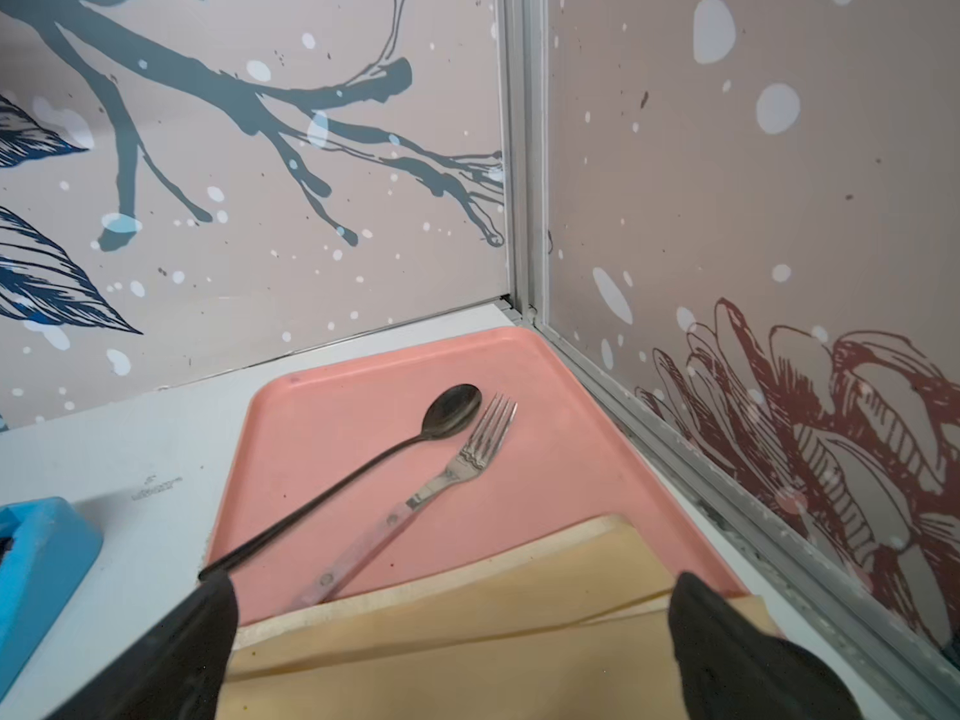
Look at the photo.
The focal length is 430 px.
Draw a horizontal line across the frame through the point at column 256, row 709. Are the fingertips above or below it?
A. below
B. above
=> B.
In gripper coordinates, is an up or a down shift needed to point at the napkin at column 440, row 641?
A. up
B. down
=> B.
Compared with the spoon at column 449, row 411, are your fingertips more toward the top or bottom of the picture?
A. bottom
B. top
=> A.
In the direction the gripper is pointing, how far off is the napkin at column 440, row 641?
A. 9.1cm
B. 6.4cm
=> B.
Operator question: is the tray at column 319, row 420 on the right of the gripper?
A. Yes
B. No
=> B.
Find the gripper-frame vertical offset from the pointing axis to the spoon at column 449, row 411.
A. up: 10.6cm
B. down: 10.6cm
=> B.
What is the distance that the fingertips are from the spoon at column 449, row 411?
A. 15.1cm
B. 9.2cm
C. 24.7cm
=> C.
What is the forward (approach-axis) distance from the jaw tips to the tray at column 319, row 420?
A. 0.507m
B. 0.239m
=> B.
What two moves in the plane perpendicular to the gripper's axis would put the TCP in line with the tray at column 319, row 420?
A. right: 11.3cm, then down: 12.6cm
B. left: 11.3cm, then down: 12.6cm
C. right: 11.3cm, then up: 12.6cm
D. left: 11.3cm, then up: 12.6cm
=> B.
